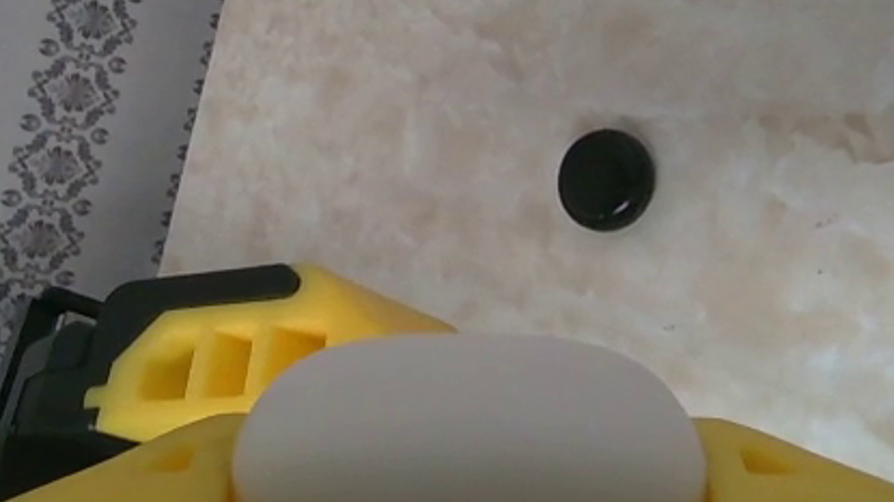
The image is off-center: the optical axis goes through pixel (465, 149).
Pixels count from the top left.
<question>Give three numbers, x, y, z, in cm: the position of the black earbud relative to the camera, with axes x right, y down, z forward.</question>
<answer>(6.6, 1.3, 40.0)</answer>
